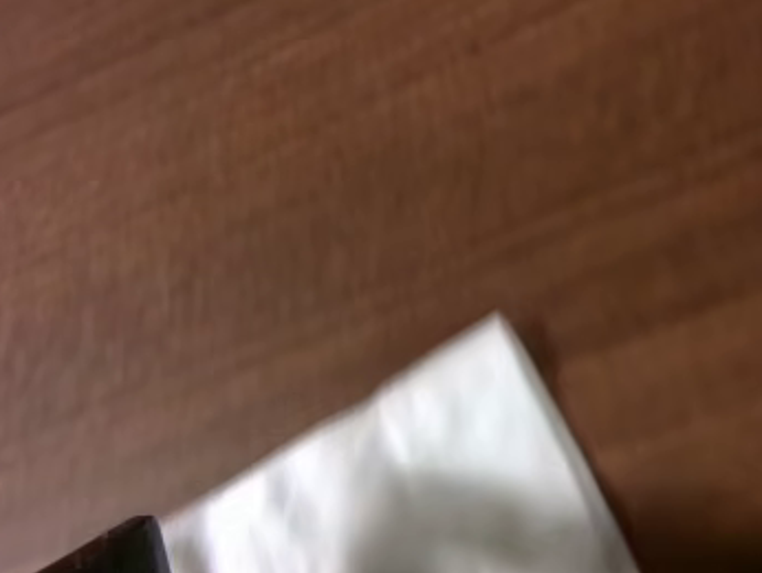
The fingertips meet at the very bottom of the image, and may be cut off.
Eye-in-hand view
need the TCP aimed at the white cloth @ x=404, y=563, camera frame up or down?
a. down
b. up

a. down

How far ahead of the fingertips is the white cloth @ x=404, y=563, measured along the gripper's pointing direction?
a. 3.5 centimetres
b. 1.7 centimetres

b. 1.7 centimetres

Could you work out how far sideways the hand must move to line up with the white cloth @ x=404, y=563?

1.4 centimetres left

